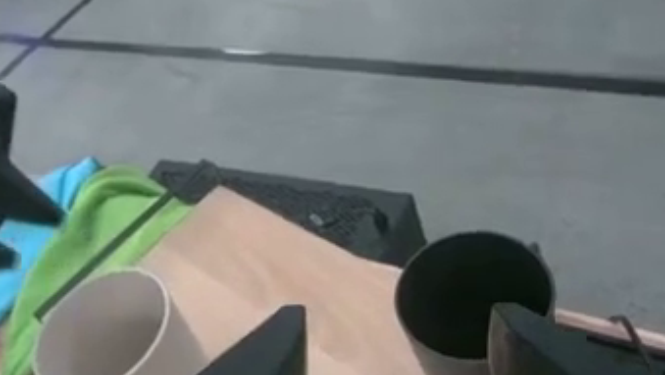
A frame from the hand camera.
> What is the distance that the fingertips are from the black cup at column 477, row 269? Tell me briefly.
Looks like 244 millimetres.
> The white cup at column 110, row 354 is to the right of the end effector, true? (yes/no)
no
> Say whether I should move up or down, in my camera's view, to point at the white cup at column 110, row 354. Answer in a sentence.
Go down.
> How far is the white cup at column 110, row 354 beyond where the jaws currently end, along the gripper axis? Tell me briefly.
The white cup at column 110, row 354: 268 millimetres.
